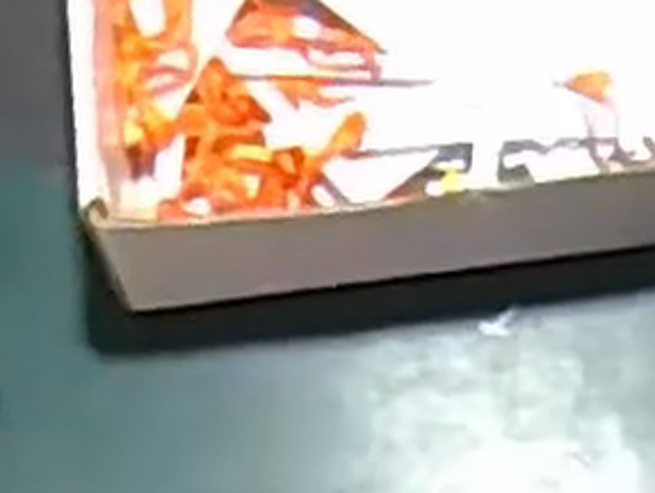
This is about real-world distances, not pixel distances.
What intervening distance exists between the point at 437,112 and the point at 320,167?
0.04 meters

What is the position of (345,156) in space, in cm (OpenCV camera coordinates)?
(0.6, -2.7, 52.6)

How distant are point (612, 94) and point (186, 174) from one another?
136 mm

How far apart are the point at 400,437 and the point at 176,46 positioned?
0.459 ft

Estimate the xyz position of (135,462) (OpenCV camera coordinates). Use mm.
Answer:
(-58, 65, 536)

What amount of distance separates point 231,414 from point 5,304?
0.08m

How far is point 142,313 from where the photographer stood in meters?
0.54

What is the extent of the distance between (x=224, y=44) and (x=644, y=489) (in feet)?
0.62

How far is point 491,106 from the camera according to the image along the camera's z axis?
53.3 cm

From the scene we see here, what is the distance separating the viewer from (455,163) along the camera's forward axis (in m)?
0.53

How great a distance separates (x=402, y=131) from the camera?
532 millimetres

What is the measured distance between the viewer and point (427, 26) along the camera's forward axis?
1.765 feet

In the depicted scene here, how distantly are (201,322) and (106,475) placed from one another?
2.17 inches

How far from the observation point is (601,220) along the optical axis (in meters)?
0.51

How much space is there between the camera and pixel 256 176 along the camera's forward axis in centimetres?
54.5

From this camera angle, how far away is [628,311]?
0.55 metres

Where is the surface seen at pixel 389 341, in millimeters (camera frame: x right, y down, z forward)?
(20, 30, 548)

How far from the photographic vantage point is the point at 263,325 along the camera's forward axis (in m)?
0.55
